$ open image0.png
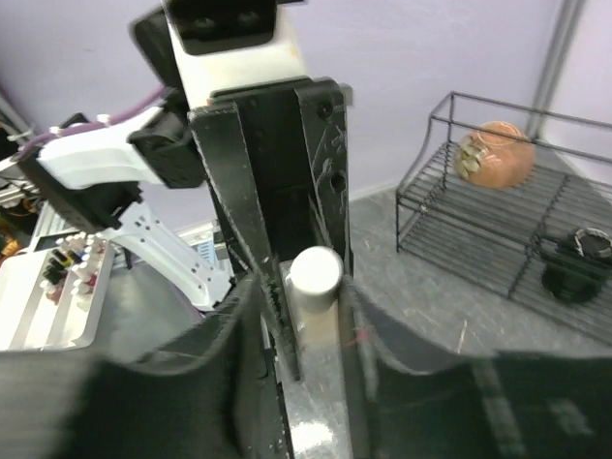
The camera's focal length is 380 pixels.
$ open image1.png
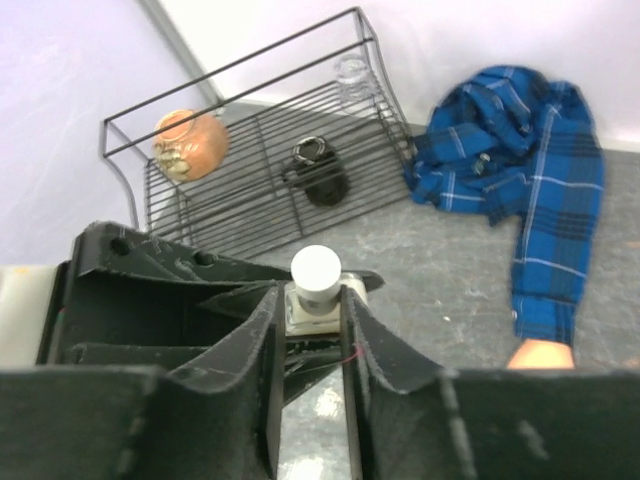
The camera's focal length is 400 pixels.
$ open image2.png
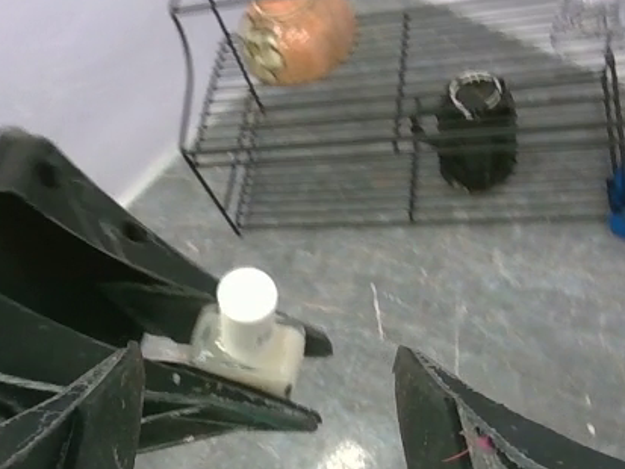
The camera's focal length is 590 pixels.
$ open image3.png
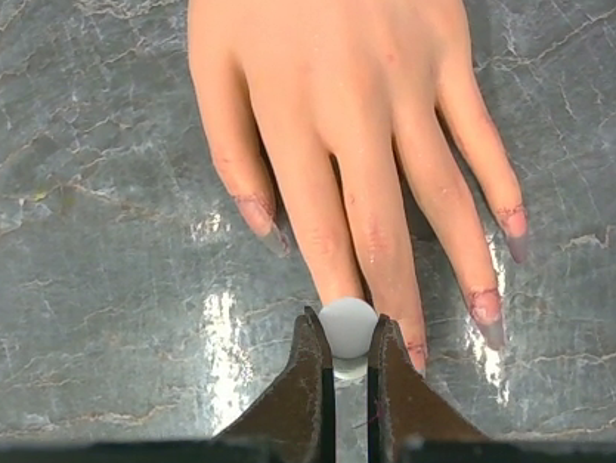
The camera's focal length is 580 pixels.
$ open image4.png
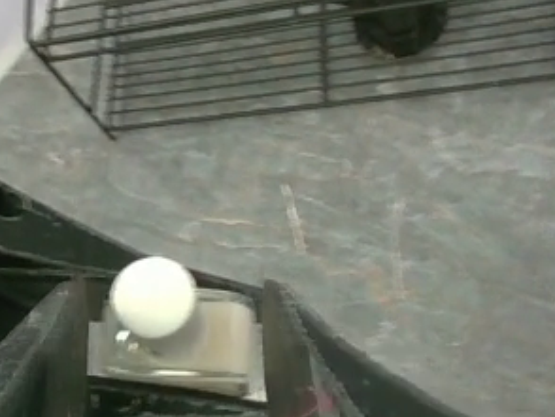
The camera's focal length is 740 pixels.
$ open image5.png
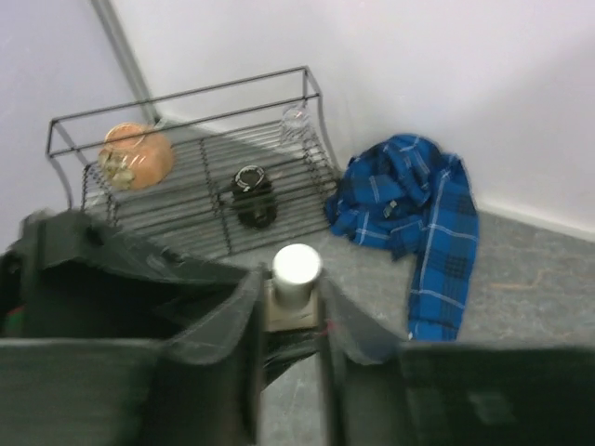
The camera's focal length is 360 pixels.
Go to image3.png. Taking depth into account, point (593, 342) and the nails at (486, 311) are 1.6 inches apart.
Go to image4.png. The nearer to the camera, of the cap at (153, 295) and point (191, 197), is the cap at (153, 295).
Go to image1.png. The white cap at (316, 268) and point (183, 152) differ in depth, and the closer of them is the white cap at (316, 268).
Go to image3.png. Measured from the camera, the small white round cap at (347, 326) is 5.3 inches away.
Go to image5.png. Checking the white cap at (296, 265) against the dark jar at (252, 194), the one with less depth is the white cap.
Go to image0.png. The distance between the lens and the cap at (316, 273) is 5.3 inches.
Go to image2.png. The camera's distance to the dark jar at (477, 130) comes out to 23.5 inches.
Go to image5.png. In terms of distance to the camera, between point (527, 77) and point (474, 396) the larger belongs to point (527, 77).
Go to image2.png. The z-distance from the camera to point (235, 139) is 32.6 inches.
